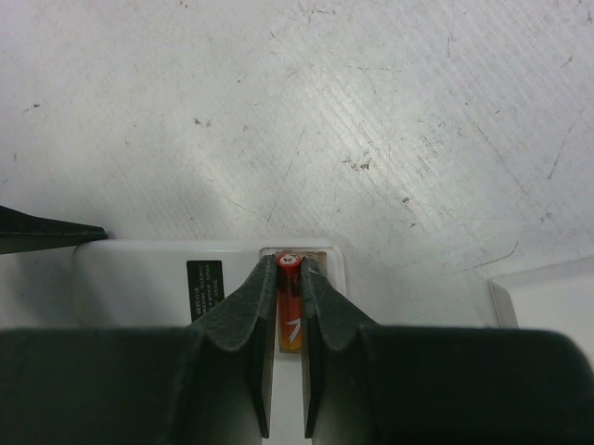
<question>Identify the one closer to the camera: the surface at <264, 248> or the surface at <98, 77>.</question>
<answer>The surface at <264, 248></answer>
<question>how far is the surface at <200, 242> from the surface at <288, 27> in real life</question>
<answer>10.9 cm</answer>
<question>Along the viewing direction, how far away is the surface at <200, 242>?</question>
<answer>17.3 cm</answer>
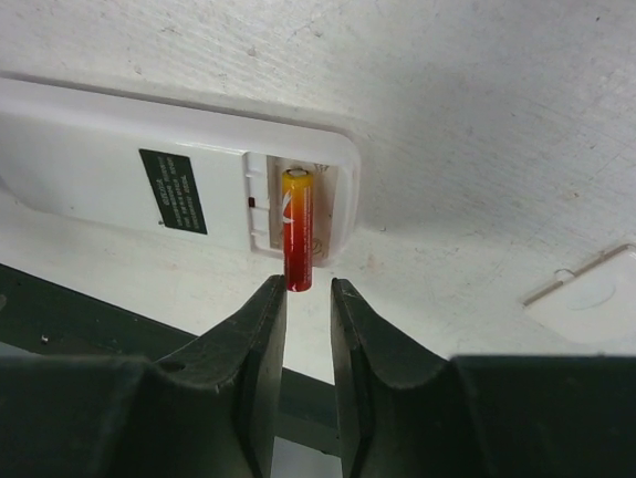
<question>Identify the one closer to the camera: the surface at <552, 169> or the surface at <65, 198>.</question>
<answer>The surface at <552, 169></answer>
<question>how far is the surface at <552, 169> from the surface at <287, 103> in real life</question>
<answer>8.2 cm</answer>
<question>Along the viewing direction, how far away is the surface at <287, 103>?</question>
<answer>13.1 cm</answer>
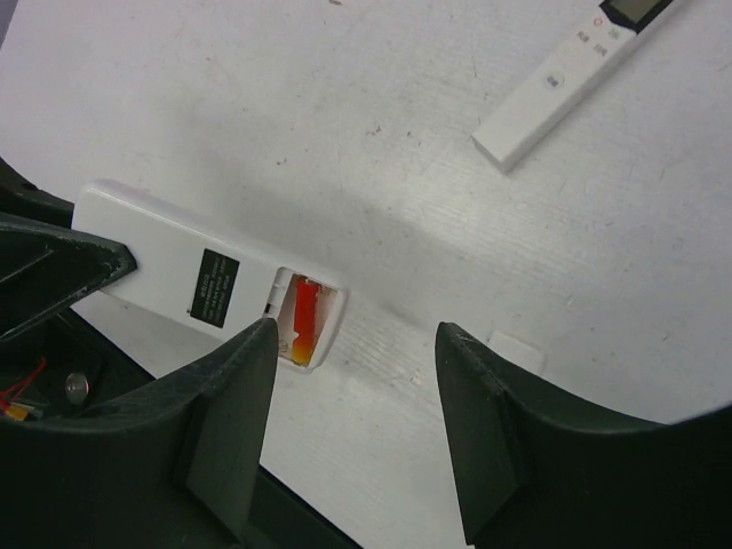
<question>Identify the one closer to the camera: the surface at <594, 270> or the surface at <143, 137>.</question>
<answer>The surface at <594, 270></answer>
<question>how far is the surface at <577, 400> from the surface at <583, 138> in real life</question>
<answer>24.2 cm</answer>
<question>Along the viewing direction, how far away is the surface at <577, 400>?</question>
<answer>8.1 cm</answer>
